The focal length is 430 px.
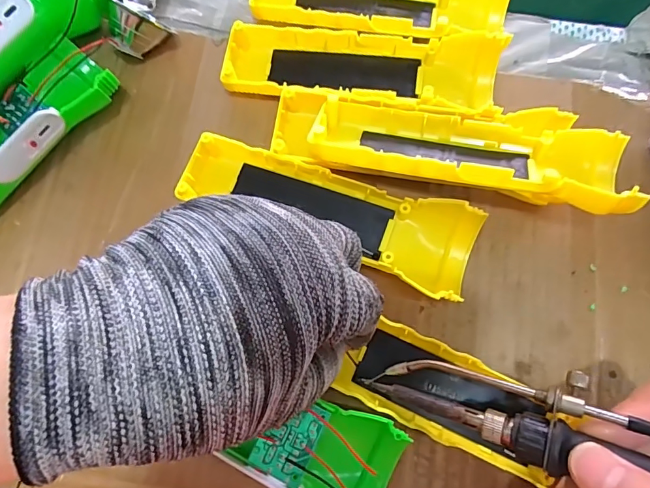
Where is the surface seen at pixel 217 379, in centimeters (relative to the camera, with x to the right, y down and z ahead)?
(-3.1, 3.9, 12.4)

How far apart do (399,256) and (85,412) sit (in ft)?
0.53

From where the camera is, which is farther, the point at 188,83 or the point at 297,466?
the point at 188,83

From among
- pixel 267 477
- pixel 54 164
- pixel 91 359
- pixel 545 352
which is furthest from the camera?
pixel 54 164

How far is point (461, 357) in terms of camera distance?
0.21 metres

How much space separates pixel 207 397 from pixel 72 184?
19.3cm

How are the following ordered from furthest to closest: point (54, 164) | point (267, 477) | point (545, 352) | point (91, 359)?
point (54, 164), point (545, 352), point (267, 477), point (91, 359)

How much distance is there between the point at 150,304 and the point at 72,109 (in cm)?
17.0

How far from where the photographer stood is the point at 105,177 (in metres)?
0.26

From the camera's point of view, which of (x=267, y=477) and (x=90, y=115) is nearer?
(x=267, y=477)

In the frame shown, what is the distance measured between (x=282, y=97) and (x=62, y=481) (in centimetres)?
23.2

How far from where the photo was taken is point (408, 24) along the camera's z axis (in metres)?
0.27

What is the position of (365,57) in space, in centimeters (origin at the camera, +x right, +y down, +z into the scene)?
(2.6, -11.8, 27.5)

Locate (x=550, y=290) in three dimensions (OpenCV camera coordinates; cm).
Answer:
(12.5, 2.6, 24.0)

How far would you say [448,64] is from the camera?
26.5cm

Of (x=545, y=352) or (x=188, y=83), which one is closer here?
(x=545, y=352)

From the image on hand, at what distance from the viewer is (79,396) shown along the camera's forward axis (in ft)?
0.38

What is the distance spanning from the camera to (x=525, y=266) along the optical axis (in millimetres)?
243

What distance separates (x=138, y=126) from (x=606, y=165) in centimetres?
27.1

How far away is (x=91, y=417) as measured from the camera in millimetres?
117

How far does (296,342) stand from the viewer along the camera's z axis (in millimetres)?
132

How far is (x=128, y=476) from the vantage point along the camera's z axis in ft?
0.71

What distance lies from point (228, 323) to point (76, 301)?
47 mm
